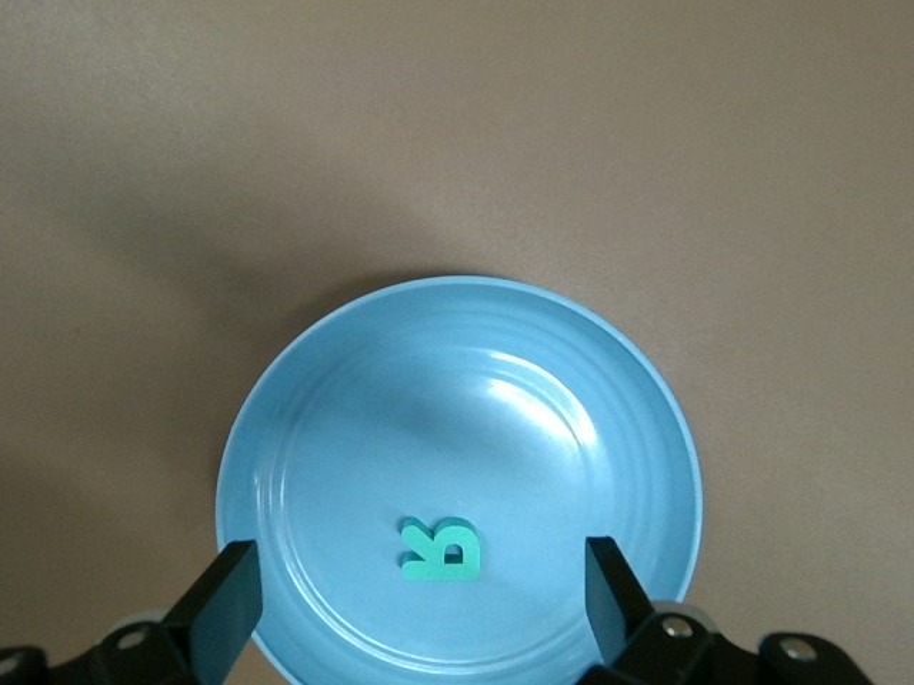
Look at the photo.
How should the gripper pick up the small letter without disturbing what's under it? Lower the jaws gently on either side of the letter, close them lightly and lift straight up so the plate isn't pushed or tipped.
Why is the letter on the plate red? The letter on the plate isn't red; it's green.
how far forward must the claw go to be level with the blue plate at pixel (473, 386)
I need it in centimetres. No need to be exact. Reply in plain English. Measured along the approach axis, the fingertips are short of the blue plate at pixel (473, 386) by 8 cm.
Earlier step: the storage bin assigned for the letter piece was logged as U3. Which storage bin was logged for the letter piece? The letter piece was assigned to storage bin U3.
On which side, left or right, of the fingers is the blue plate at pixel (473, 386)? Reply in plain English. Relative to the gripper, the blue plate at pixel (473, 386) is on the right.
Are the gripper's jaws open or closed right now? The gripper's jaws are open, with a wide gap between them.
